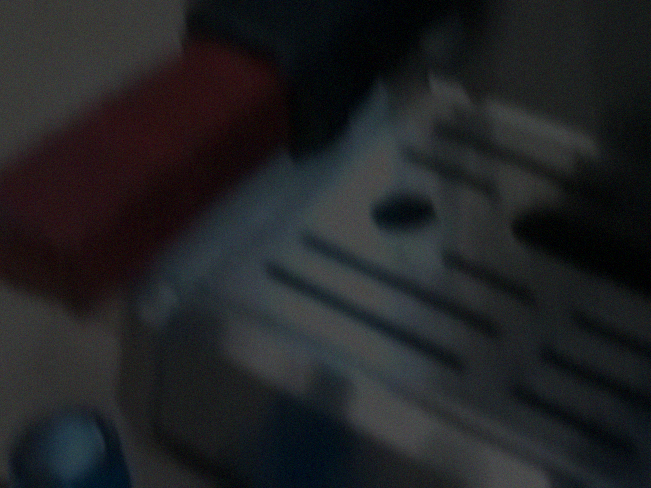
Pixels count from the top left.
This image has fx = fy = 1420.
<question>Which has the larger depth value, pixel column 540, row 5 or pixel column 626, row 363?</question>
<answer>That's pixel column 540, row 5.</answer>
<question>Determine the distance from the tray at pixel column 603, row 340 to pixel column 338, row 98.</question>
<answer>I get 16 cm.</answer>
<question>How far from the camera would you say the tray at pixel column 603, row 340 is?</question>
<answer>Roughly 36 cm from the viewpoint.</answer>
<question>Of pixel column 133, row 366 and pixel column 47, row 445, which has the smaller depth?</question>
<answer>Pixel column 47, row 445, I think.</answer>
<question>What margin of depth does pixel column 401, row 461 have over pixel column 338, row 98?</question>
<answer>Roughly 12 cm.</answer>
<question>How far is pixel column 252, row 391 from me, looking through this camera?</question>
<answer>Looks like 37 cm.</answer>
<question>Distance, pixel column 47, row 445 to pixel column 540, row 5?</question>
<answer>About 19 cm apart.</answer>
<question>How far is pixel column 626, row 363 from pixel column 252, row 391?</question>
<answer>Approximately 10 cm.</answer>
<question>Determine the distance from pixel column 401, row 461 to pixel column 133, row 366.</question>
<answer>I'd say 9 cm.</answer>
